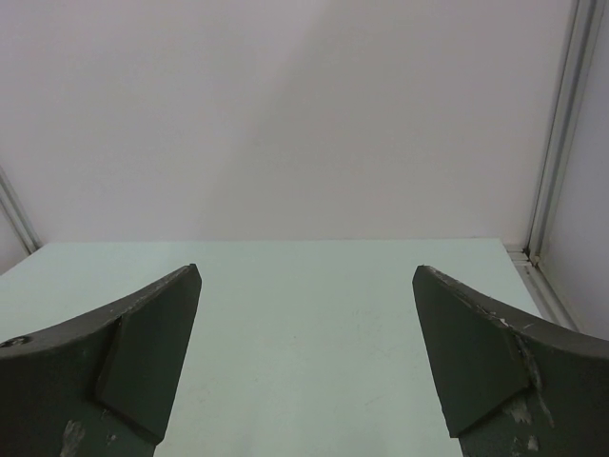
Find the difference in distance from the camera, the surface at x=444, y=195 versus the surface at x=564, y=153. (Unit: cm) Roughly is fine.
11cm
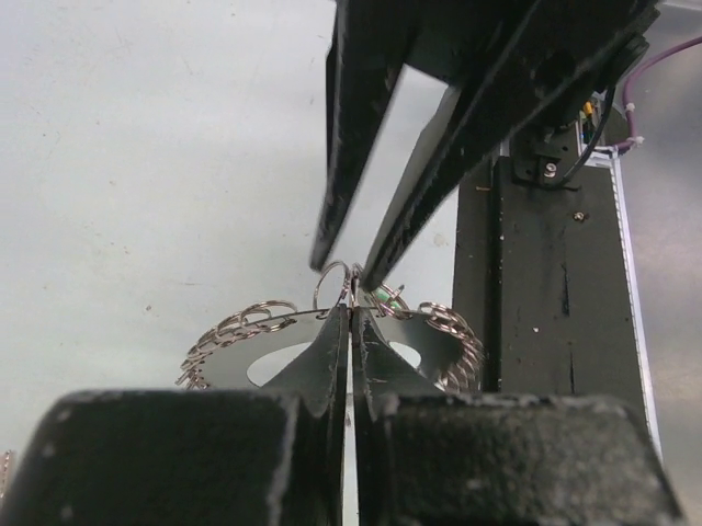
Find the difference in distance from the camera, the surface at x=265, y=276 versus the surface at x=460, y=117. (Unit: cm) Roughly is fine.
27cm
